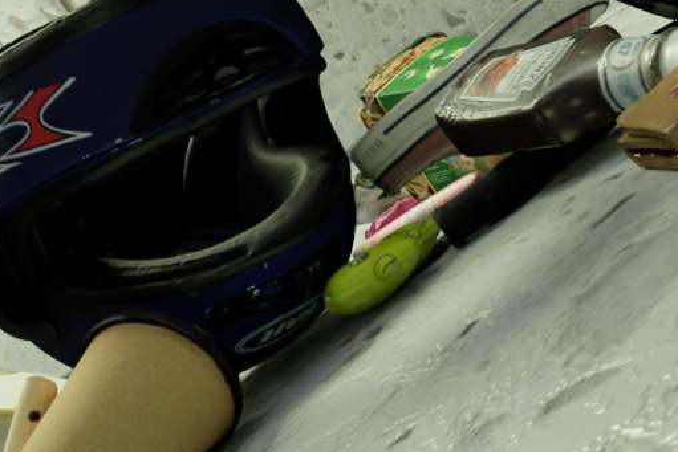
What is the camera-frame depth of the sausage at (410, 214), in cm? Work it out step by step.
Edge pixels: (353, 243), (477, 178)
True size across the line of sight: about 9.9 cm
Apparent size = sqrt((477 - 353)^2 + (243 - 178)^2) = 140 px
Focal length: about 1220 px
Distance from the camera = focal length * true size / apparent size = 1220 * 9.9 / 140 = 86.3 cm
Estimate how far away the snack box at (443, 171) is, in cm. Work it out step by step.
Edge pixels: (425, 36), (482, 172)
True size across the line of sight: about 11.8 cm
Apparent size = sqrt((482 - 425)^2 + (172 - 36)^2) = 147 px
Distance from the camera = focal length * true size / apparent size = 1220 * 11.8 / 147 = 97.9 cm
